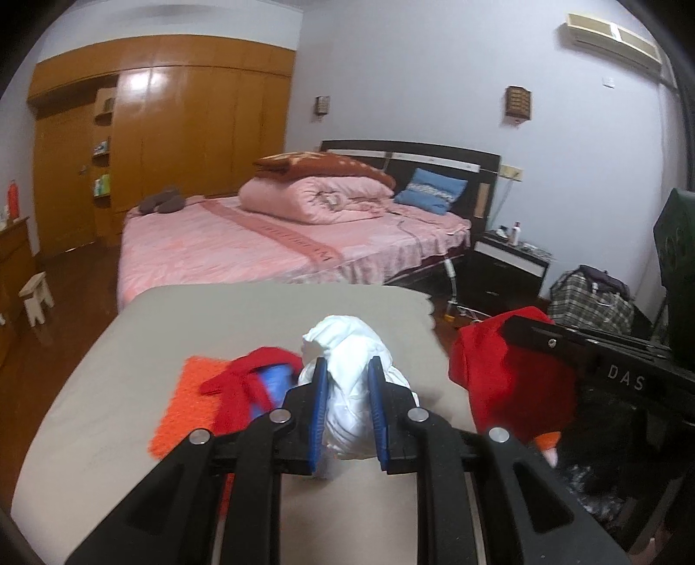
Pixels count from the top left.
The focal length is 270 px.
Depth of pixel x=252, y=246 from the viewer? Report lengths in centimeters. around 88.7 centimeters
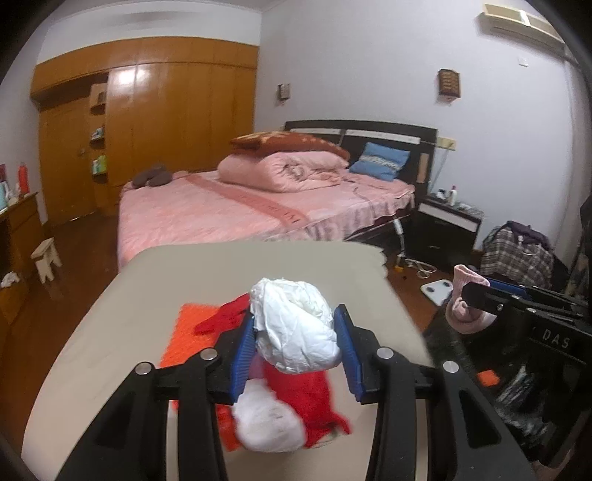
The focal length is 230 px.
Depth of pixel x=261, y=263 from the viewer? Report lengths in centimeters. around 44.8 centimeters
